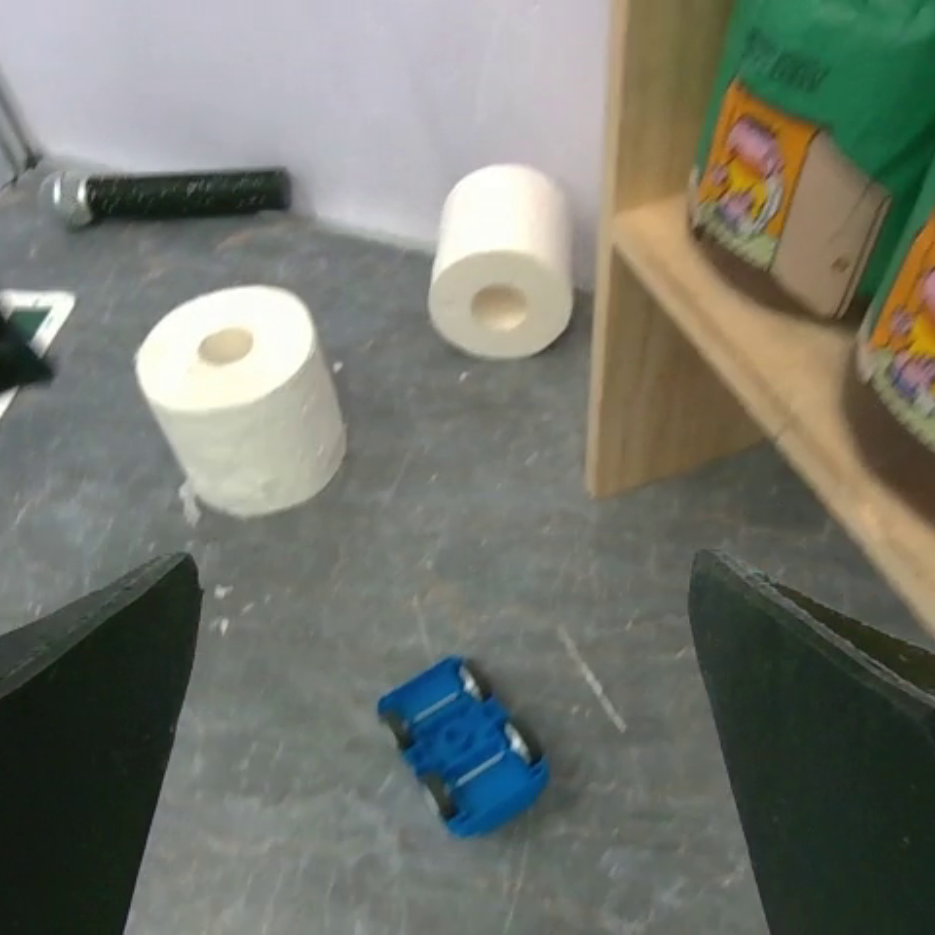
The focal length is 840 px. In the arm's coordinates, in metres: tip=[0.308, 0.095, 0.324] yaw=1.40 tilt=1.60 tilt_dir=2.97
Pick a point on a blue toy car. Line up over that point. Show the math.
Blue toy car: pixel (470, 750)
Spot straight below the gripper: below the picture
Gap right in the picture ≈ -0.013 m
Gap up in the picture ≈ 0.082 m
Picture right, in the arm's axes = (cos(yaw), sin(yaw)) = (cos(1.40), sin(1.40)) = (0.170, 0.985)
Picture up, in the arm's axes = (-sin(yaw), cos(yaw)) = (-0.985, 0.170)
Move = gap right · picture right + gap up · picture up = -0.013 · (0.170, 0.985) + 0.082 · (-0.985, 0.170) = (-0.083, 0.001) m
Target = tip + move = (0.308, 0.095) + (-0.083, 0.001) = (0.225, 0.096) m
Distance to move = √((-0.083)² + 0.001²) = 0.083 m
Already lined up (within 0.02 m)? 0.083 ≥ 0.02, so no
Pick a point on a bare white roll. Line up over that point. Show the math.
Bare white roll: pixel (228, 359)
Spot straight below the gripper: below the picture
Gap right in the picture ≈ -0.160 m
Gap up in the picture ≈ 0.316 m
Picture right, in the arm's axes = (cos(yaw), sin(yaw)) = (cos(1.40), sin(1.40)) = (0.170, 0.985)
Picture up, in the arm's axes = (-sin(yaw), cos(yaw)) = (-0.985, 0.170)
Move = gap right · picture right + gap up · picture up = -0.160 · (0.170, 0.985) + 0.316 · (-0.985, 0.170) = (-0.338, -0.104) m
Target = tip + move = (0.308, 0.095) + (-0.338, -0.104) = (-0.030, -0.009) m
Distance to move = √((-0.338)² + (-0.104)²) = 0.354 m
Already lined up (within 0.02 m)? 0.354 ≥ 0.02, so no
